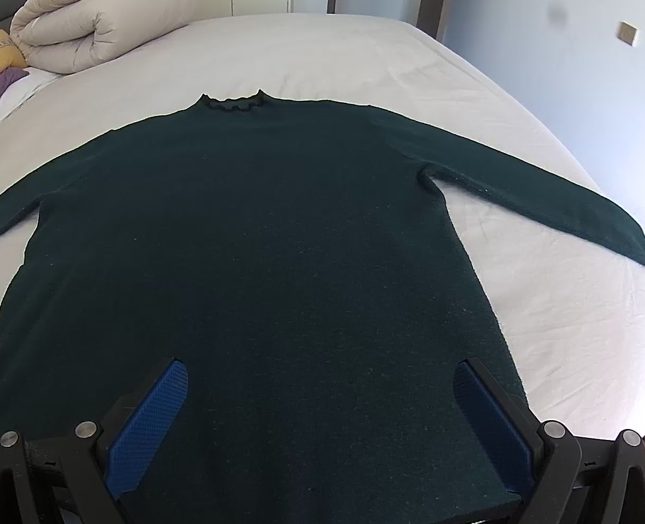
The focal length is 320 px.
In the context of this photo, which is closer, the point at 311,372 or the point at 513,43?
the point at 311,372

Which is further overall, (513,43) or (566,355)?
(513,43)

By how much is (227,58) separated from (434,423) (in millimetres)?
1103

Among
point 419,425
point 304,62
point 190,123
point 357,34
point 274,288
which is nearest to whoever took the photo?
point 419,425

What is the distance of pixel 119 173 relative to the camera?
45.2cm

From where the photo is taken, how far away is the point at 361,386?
0.864 feet

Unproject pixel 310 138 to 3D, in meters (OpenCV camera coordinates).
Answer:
(-0.020, -0.207, 0.512)

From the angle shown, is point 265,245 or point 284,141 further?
point 284,141

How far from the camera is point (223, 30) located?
1.19 meters

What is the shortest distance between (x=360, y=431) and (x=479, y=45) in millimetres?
2262

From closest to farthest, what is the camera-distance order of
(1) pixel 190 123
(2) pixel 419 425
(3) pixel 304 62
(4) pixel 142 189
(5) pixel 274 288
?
1. (2) pixel 419 425
2. (5) pixel 274 288
3. (4) pixel 142 189
4. (1) pixel 190 123
5. (3) pixel 304 62

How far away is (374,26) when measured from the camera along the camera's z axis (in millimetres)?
1288

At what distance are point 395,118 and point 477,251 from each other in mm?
334

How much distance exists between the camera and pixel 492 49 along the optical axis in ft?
4.76

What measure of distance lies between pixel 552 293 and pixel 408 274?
8.38 inches

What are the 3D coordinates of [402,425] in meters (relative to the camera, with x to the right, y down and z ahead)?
(0.068, 0.138, 0.242)

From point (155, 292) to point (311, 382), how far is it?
194mm

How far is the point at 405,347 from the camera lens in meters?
0.29

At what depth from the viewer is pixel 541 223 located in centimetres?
43.0

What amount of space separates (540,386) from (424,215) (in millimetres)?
259

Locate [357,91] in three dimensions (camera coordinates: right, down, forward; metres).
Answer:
(0.083, -0.404, 0.685)

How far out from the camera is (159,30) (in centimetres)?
96.2

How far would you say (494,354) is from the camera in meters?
0.29
